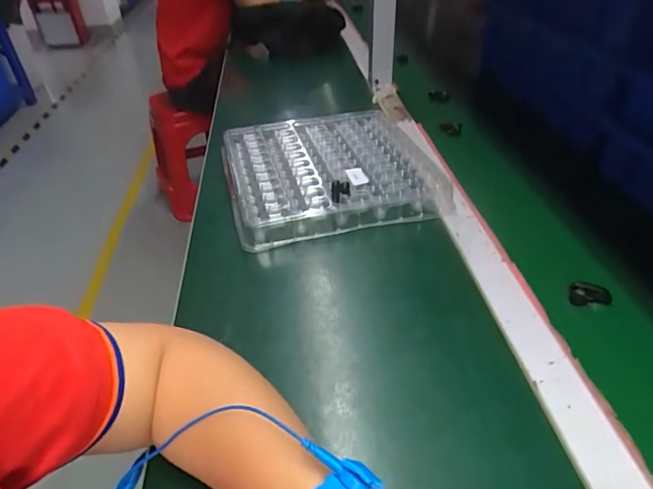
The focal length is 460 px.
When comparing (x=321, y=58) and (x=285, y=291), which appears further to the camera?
(x=321, y=58)

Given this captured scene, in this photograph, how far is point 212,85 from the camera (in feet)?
4.080

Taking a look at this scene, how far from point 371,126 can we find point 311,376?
429 mm

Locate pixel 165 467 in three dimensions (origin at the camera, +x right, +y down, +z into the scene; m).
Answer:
(-0.104, 0.144, 0.299)

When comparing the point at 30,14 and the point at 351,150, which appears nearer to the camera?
the point at 351,150

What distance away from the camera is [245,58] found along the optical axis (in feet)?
3.521

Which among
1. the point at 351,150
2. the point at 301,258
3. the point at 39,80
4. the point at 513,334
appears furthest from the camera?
the point at 39,80

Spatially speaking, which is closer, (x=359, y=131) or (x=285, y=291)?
(x=285, y=291)

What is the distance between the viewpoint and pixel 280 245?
514mm

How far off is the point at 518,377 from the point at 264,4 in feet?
2.749

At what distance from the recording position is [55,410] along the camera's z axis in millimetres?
234

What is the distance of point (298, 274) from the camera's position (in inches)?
19.06

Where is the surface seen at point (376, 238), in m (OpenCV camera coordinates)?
(0.057, -0.007, 0.531)

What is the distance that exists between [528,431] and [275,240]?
301mm

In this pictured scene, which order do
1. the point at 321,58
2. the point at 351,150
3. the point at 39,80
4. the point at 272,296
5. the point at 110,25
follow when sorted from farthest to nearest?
the point at 110,25, the point at 39,80, the point at 321,58, the point at 351,150, the point at 272,296

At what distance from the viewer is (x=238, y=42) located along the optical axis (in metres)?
1.004

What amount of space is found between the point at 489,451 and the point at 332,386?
0.412 ft

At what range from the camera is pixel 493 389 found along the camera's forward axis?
0.365m

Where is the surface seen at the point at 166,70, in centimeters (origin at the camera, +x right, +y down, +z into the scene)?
(-46.0, -50.1, 133.0)

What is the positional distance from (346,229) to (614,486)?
0.335 metres

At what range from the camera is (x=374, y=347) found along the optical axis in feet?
1.317

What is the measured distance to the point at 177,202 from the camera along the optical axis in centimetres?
164.6

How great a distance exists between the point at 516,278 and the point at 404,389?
18.5 cm
